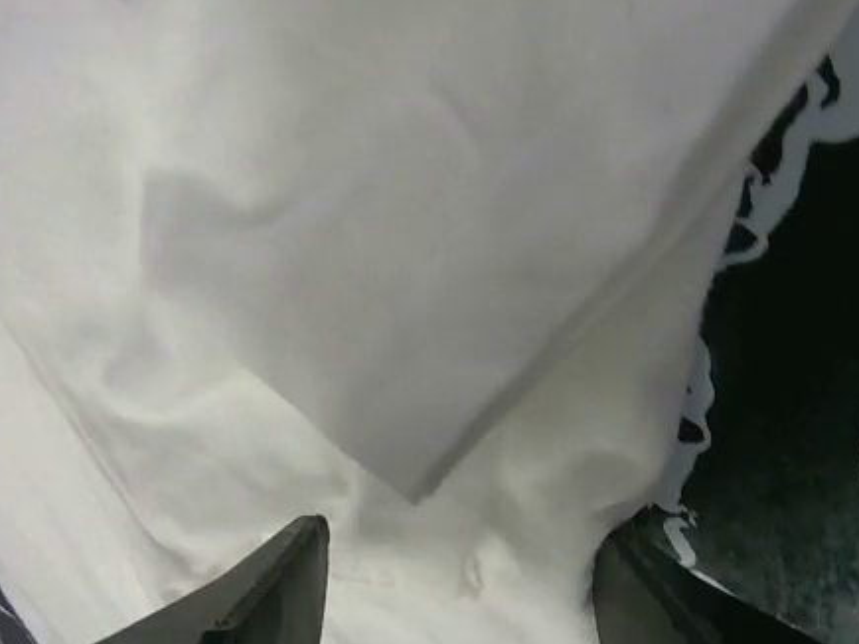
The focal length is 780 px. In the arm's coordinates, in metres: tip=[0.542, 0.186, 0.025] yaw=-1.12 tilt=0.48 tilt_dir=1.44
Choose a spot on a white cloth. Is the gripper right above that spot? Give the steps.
White cloth: pixel (218, 243)
Spot straight below the gripper: (469, 513)
Gap right in the image ≈ -0.048 m
Gap up in the image ≈ 0.049 m
Image right, in the arm's axes = (cos(yaw), sin(yaw)) = (cos(-1.12), sin(-1.12)) = (0.436, -0.900)
Image up, in the arm's axes = (-sin(yaw), cos(yaw)) = (0.900, 0.436)
Move = gap right × image right + gap up × image up = -0.048 × (0.436, -0.900) + 0.049 × (0.900, 0.436) = (0.023, 0.065) m
Target = tip + move = (0.542, 0.186) + (0.023, 0.065) = (0.565, 0.251) m
Distance to move = √(0.023² + 0.065²) = 0.069 m
Lined up (within 0.02 m)? 0.069 ≥ 0.02, so no
